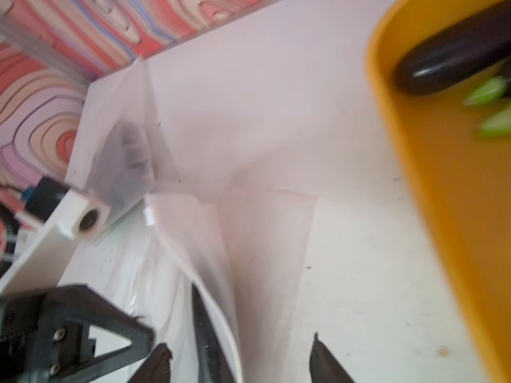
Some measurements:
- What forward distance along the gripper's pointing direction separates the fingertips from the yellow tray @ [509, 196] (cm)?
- 11.1 centimeters.
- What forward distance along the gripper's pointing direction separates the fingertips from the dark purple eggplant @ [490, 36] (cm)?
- 16.4 centimeters.
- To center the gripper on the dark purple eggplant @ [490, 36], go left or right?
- Right.
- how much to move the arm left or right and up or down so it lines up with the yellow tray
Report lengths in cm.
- 20.1 centimeters right / 1.8 centimeters up.
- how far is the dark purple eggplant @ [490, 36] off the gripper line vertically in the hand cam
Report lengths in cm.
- 12.0 centimeters up.
